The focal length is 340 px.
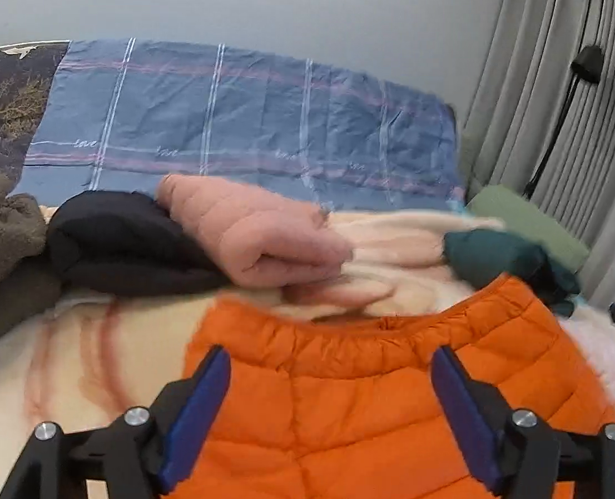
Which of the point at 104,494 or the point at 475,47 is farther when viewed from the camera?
the point at 475,47

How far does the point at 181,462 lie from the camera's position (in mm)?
66

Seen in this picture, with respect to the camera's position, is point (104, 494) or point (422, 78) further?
point (422, 78)

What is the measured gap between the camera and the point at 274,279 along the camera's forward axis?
445 mm

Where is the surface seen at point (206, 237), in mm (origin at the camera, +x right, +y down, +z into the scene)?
(-131, -16, 432)

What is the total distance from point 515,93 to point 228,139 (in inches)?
51.37

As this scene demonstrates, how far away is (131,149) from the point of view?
0.855 metres

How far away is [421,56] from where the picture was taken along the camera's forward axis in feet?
4.337

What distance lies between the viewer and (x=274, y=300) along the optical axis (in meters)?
0.431

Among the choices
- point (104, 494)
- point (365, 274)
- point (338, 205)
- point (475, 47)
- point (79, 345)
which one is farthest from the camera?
point (475, 47)

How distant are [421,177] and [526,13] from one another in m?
1.082

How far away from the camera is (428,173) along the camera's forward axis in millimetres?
1216

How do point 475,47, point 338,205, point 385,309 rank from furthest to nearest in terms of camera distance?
point 475,47 > point 338,205 > point 385,309

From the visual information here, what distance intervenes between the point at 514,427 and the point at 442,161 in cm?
133.9

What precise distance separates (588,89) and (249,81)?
1292 mm

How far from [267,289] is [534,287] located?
0.507m

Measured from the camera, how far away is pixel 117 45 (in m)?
0.839

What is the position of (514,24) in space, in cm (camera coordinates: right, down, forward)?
(100.7, -114.5, 120.5)

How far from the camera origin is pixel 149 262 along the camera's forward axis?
38.0 cm

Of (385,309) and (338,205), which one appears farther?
(338,205)

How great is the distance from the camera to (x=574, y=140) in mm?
1010

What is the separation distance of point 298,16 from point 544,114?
1105 millimetres

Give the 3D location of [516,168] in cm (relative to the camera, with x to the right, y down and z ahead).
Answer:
(93.9, -37.9, 131.5)
